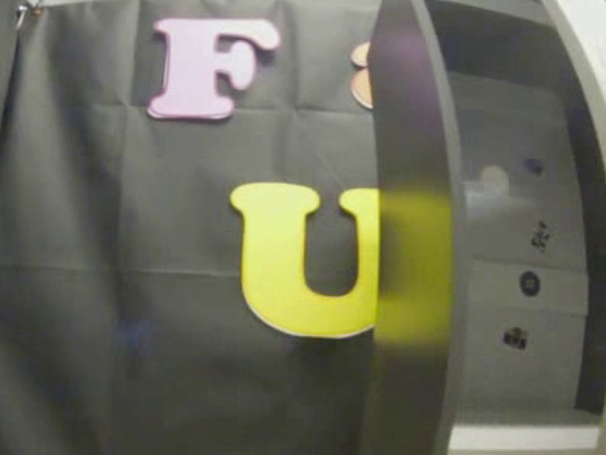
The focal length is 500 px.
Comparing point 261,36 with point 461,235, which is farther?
point 261,36

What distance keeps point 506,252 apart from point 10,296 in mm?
913

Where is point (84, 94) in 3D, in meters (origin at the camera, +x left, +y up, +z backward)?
(0.457, 0.358, -0.998)

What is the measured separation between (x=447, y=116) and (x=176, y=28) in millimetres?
854

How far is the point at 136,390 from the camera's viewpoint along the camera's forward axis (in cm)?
81.9

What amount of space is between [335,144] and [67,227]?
0.584 m

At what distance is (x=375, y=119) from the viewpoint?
844mm

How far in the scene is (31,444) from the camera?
746 mm

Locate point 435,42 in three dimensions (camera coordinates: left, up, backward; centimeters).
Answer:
(-16.7, 24.2, -52.2)

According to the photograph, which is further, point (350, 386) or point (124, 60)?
point (124, 60)

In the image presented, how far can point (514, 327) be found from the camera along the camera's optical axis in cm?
74.9

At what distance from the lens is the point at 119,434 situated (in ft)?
2.594

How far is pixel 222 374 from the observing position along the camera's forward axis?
33.38 inches

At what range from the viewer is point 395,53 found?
659 mm

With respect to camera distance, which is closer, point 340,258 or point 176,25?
point 340,258

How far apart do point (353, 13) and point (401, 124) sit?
2.403 feet

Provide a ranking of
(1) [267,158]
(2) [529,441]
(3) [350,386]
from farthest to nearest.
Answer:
(1) [267,158]
(3) [350,386]
(2) [529,441]

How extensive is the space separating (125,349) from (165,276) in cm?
17.4

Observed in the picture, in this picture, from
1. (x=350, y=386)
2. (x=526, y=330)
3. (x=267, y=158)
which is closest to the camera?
(x=526, y=330)

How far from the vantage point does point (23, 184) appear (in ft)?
2.892

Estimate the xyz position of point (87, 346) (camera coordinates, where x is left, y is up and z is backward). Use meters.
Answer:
(0.400, -0.250, -0.831)

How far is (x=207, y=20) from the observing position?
3.679ft

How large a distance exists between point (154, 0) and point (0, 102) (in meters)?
0.506
